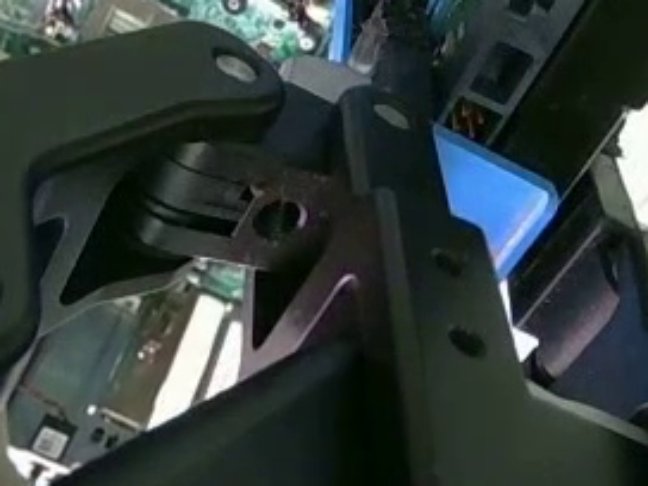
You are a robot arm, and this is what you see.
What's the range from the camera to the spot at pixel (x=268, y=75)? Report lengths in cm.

Somewhere near 10.9 cm.

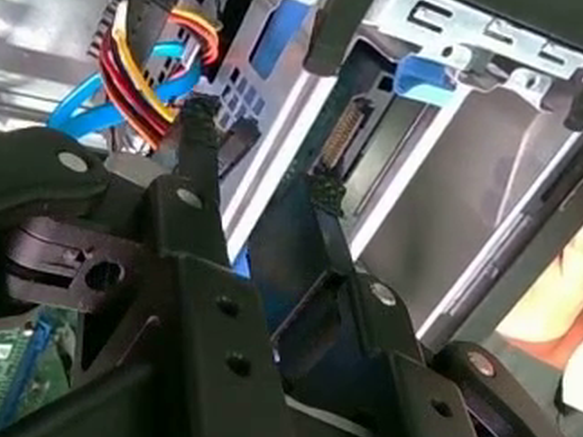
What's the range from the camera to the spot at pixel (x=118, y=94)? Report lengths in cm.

Somewhere near 16.5 cm.

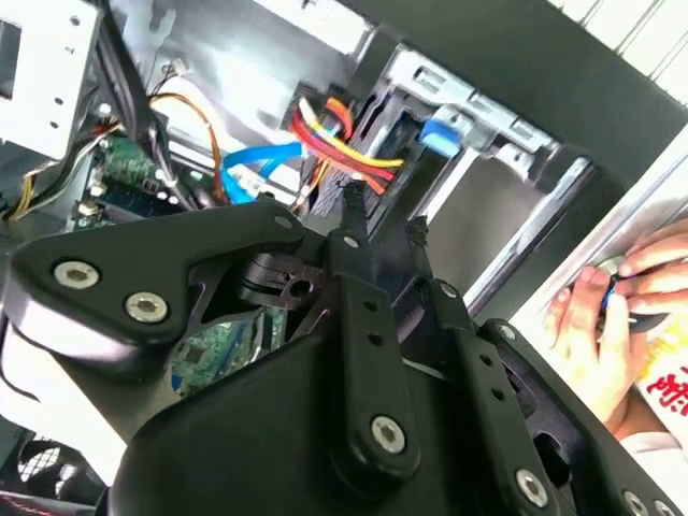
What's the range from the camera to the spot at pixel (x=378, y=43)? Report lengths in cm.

Somewhere near 15.2 cm.

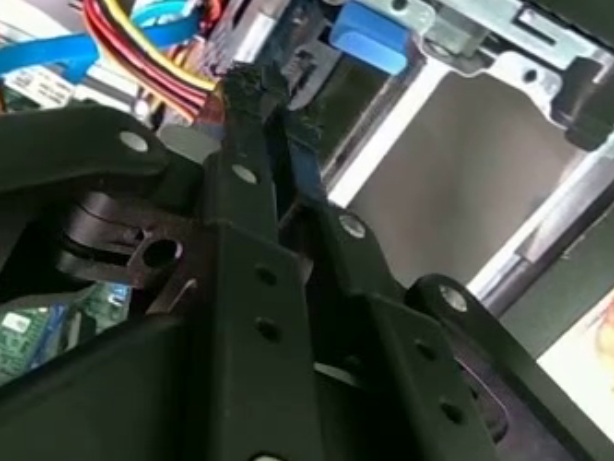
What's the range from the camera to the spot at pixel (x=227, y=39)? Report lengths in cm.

Somewhere near 19.3 cm.

